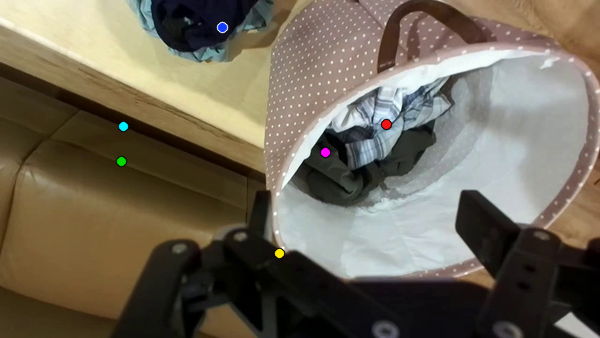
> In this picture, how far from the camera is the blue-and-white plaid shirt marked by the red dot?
61.3 cm.
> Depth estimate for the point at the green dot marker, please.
101.3 cm.
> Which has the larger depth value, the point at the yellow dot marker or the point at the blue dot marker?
The point at the blue dot marker.
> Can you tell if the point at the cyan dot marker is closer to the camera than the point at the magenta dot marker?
No.
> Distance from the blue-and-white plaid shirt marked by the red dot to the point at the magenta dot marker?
12.0 cm.
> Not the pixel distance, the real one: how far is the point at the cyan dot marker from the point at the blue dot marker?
88.0 cm.
